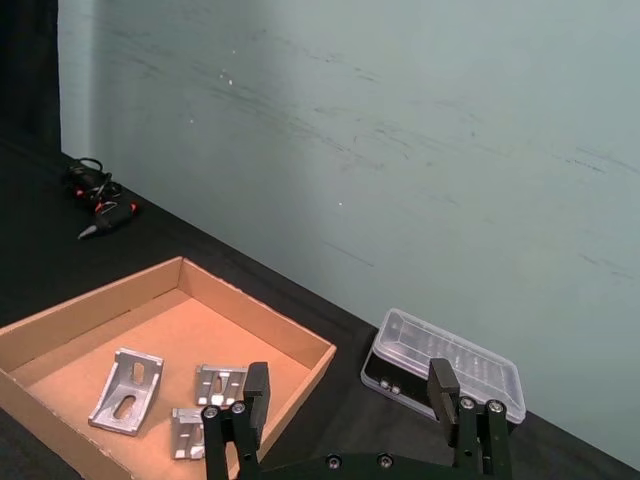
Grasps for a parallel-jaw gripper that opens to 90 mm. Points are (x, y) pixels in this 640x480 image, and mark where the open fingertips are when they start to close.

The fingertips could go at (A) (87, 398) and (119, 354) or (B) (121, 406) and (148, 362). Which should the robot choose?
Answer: B

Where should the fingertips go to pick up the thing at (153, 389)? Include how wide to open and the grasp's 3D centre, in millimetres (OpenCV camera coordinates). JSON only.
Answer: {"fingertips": [[96, 386], [163, 399]], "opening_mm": 50, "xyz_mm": [-143, 115, 296]}

